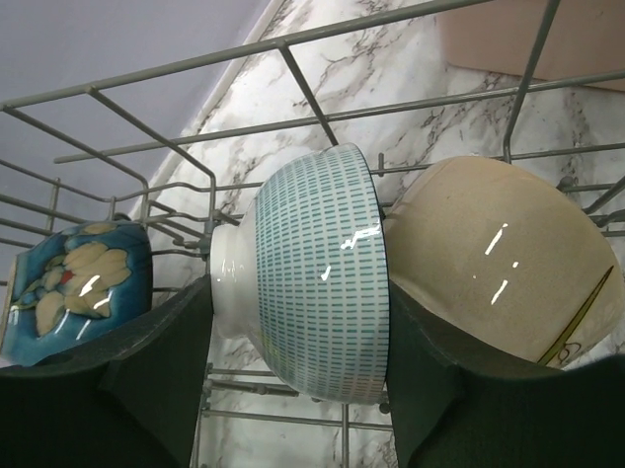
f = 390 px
Query: How far away from the viewer does pixel (323, 240) sit? [inches]
Result: 5.0
Query: Estimate the distance between the camera and pixel (0, 201). [inches]
Result: 11.1
Query: How far is pixel (257, 365) from where the picture was taken? [inches]
Result: 12.3
Query: Depth comparison between pixel (583, 286) and pixel (97, 311): which is farther?
Result: pixel (97, 311)
Query: What is the distance between pixel (257, 365) and pixel (97, 311), measured point to point? [inches]
Result: 5.4
Query: Given pixel (85, 216) and pixel (541, 411), return the one closer to the camera.
Result: pixel (541, 411)
